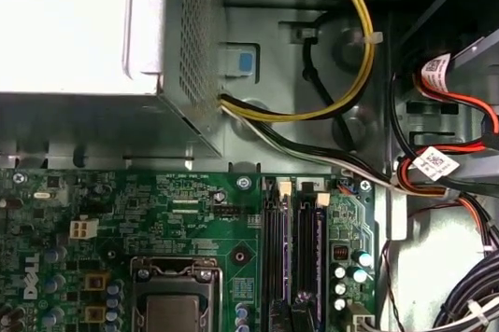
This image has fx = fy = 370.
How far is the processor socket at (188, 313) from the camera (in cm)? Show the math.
True size ~ 5.1 cm
Endpoints: (132, 313), (221, 313)
Apparent size = 221 - 132 = 89 px
Depth = focal length * true size / apparent size = 370 * 5.1 / 89 = 21.2 cm
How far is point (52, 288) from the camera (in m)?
0.212
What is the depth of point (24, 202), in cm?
21.7
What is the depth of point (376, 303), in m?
0.226
